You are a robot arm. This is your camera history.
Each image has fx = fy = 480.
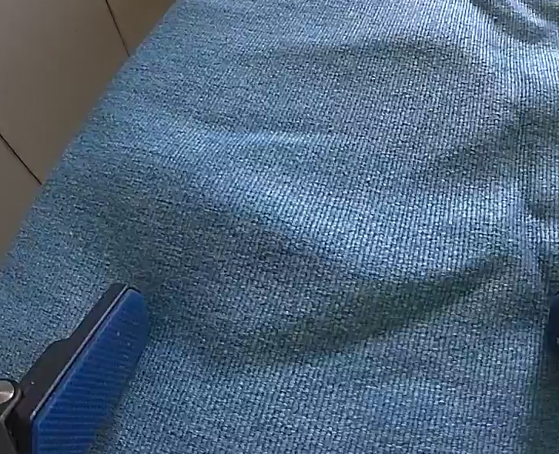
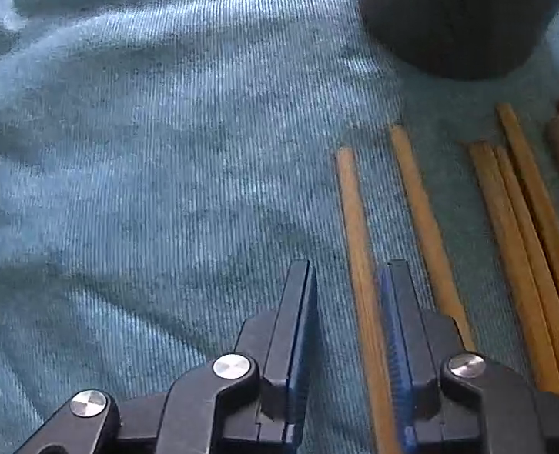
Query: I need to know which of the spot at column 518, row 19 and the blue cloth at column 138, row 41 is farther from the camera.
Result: The farther one is the blue cloth at column 138, row 41.
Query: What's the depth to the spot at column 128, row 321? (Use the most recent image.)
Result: That's 13 centimeters.
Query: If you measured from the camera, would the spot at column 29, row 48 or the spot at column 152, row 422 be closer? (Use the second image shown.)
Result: The spot at column 152, row 422 is the nearer one.
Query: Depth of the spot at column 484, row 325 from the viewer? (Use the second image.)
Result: It's roughly 13 centimeters from the lens.
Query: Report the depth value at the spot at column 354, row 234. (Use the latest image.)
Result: The camera is 14 centimeters from the spot at column 354, row 234.
